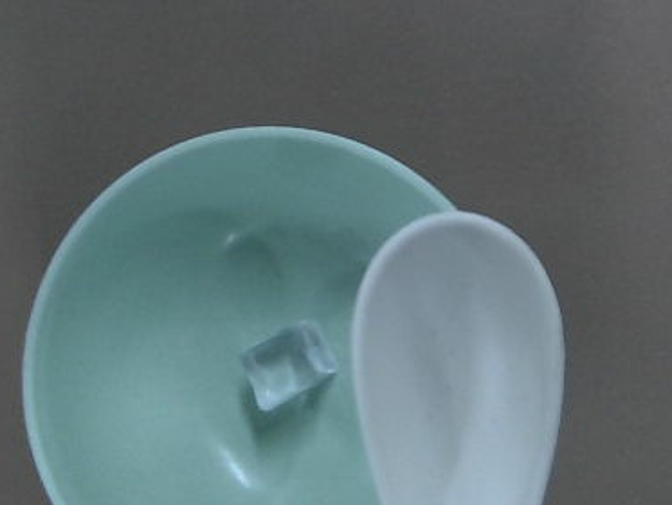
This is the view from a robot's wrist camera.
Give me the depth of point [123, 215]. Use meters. 0.236 meters
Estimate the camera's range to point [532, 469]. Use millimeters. 154 millimeters
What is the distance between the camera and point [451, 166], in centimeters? 27.0 centimeters
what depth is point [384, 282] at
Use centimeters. 16.4 centimeters
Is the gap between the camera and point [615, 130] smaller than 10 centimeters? No
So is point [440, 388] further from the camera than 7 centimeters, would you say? Yes
